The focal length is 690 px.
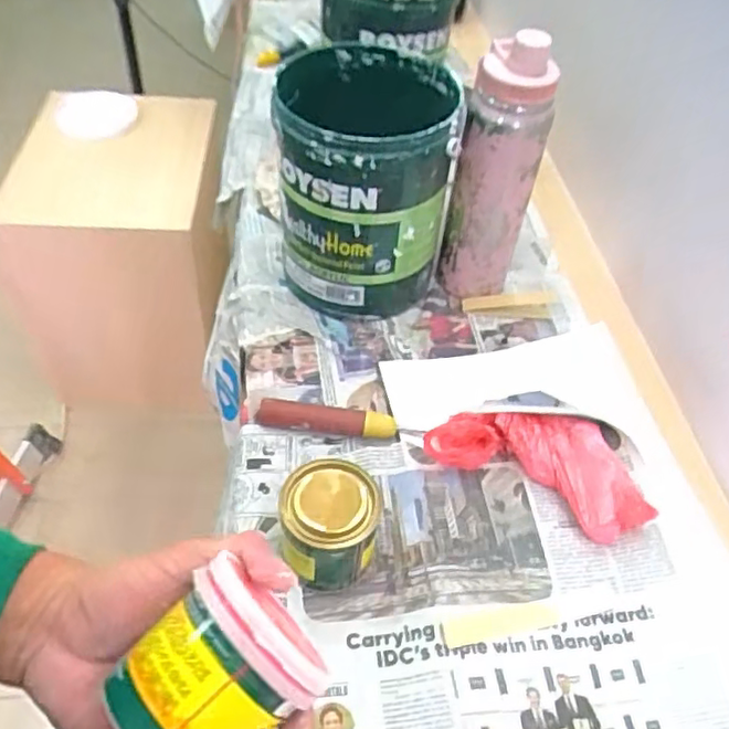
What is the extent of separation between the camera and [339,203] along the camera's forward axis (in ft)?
2.019

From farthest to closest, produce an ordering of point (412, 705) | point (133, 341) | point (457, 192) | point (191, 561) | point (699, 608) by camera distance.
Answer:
point (133, 341) > point (457, 192) > point (699, 608) > point (412, 705) > point (191, 561)

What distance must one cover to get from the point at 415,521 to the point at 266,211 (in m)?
0.448

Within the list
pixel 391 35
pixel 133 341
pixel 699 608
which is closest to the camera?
pixel 699 608

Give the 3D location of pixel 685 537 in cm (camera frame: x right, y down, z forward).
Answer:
(27.1, 14.6, 58.3)

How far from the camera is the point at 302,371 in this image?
2.197ft

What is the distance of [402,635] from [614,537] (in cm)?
19.0

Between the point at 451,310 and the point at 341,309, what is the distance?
0.400 ft

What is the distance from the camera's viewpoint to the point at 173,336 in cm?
167.1

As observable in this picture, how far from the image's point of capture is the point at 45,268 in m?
1.777

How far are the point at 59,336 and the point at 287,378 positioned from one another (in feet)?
4.545

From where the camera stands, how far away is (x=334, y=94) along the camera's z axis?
0.677 m

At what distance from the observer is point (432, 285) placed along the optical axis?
0.767 meters

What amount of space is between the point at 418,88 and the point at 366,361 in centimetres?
27.0

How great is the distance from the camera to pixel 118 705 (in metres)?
0.296

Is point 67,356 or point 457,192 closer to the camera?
point 457,192

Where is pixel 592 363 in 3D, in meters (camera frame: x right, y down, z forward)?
(0.226, -0.001, 0.684)

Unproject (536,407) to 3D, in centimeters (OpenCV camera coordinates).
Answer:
(15.0, 3.7, 60.3)

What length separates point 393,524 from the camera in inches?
21.99

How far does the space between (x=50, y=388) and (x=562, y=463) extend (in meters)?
1.642

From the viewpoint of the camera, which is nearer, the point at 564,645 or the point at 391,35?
the point at 564,645

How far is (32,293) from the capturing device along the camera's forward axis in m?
1.825

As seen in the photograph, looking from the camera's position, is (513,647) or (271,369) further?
(271,369)
